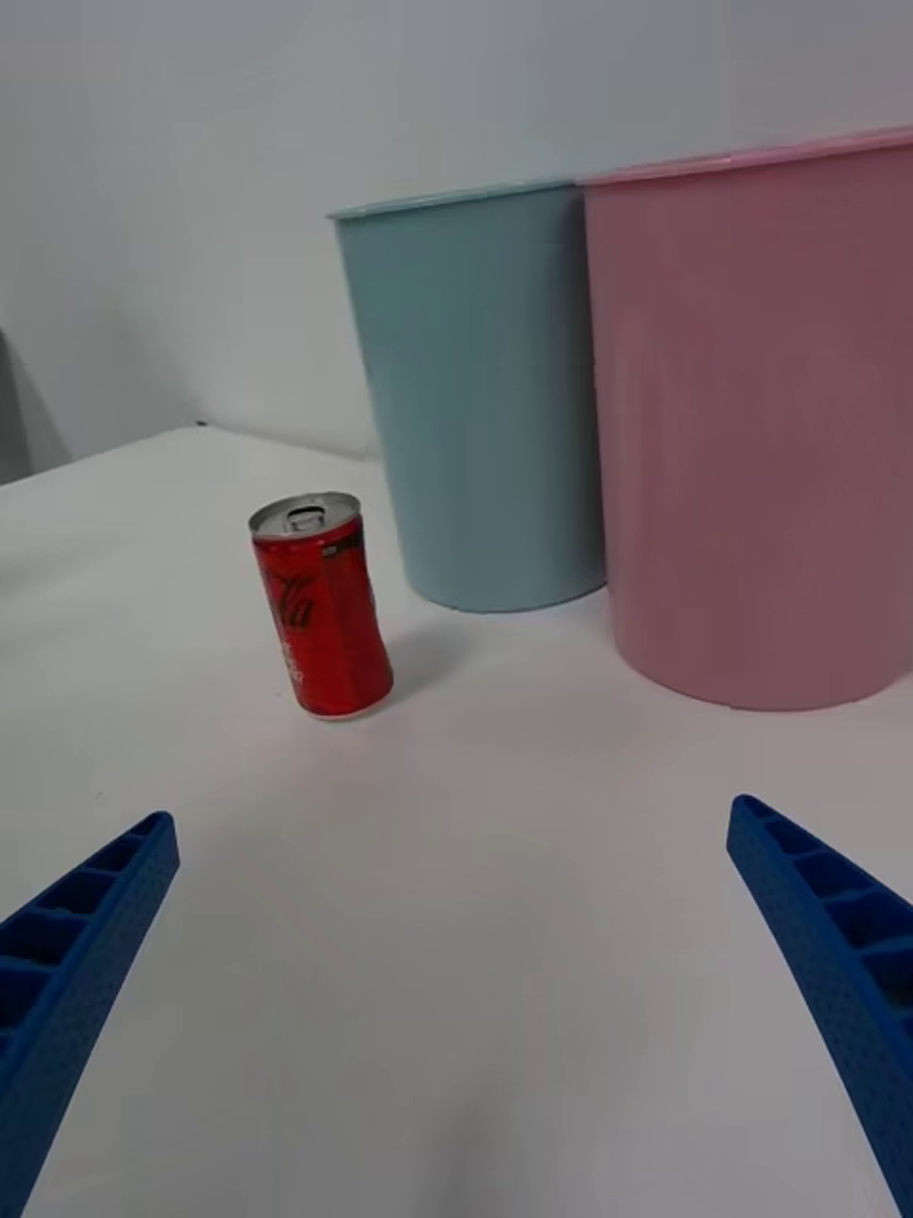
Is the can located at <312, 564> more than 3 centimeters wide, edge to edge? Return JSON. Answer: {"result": true}
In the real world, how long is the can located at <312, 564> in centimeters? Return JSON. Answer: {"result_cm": 11.0}
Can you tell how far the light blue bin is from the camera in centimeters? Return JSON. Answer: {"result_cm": 36.9}
